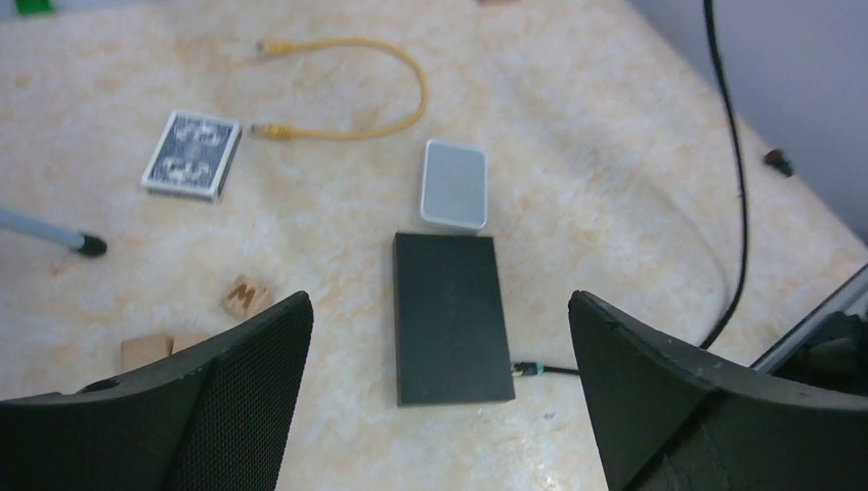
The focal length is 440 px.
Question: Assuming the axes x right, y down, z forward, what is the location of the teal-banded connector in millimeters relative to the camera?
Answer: (76, 112, 402)

